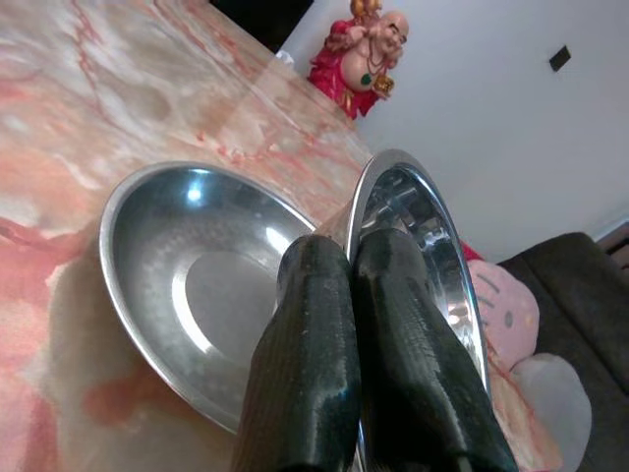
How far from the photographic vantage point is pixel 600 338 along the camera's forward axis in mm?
987

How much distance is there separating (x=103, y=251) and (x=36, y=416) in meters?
0.067

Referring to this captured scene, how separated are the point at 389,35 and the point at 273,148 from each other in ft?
2.860

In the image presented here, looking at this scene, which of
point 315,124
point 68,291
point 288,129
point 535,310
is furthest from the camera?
point 535,310

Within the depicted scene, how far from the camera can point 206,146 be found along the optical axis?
0.358 m

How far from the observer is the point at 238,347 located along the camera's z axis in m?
0.214

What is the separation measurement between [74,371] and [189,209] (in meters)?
0.124

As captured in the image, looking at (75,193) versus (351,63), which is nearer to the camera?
(75,193)

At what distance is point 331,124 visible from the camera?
31.24 inches

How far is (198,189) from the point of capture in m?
0.261

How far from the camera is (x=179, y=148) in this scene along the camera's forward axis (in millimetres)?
323

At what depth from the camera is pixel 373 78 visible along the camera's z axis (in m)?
1.179

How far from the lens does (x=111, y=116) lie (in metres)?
0.291

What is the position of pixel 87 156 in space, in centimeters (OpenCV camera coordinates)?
(-14.0, -5.1, 24.2)

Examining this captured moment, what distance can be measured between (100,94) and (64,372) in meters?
0.231

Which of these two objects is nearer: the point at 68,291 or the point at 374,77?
the point at 68,291

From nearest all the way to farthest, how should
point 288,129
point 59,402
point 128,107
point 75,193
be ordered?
point 59,402, point 75,193, point 128,107, point 288,129

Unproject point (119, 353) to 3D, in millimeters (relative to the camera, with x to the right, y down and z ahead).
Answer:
(-85, 49, 170)

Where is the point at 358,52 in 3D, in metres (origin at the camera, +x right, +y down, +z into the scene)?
(0.120, -0.545, 1.152)

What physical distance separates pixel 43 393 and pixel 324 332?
0.436 ft

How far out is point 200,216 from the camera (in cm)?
26.1

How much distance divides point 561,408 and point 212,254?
0.927 m

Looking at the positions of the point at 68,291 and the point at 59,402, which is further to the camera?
the point at 68,291
